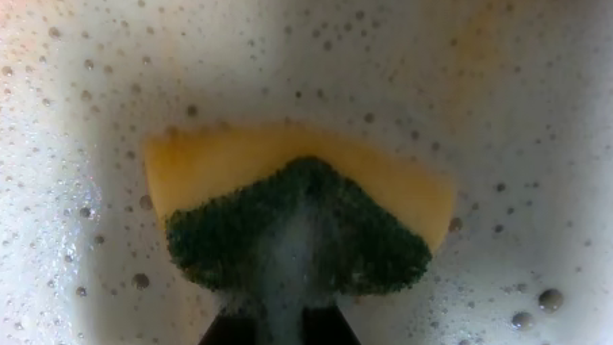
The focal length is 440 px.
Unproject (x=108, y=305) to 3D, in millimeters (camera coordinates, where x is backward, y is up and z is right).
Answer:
(-90, -28, -41)

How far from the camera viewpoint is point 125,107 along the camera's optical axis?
84mm

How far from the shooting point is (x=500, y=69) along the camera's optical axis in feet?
0.276

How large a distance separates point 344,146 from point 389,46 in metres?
0.021

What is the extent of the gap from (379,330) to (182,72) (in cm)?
6.5

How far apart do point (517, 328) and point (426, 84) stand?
0.054m

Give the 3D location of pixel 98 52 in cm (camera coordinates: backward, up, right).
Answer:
(-8.1, 2.3, -4.0)

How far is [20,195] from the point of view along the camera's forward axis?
8.4 centimetres

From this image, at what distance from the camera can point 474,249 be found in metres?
0.092

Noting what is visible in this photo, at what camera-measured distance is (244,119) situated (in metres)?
0.085

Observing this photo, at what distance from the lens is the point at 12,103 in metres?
0.081

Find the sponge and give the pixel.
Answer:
[292, 204]

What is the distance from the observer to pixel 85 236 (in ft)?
0.287

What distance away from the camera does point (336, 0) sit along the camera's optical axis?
0.265 feet

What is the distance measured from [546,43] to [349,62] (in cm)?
3.6
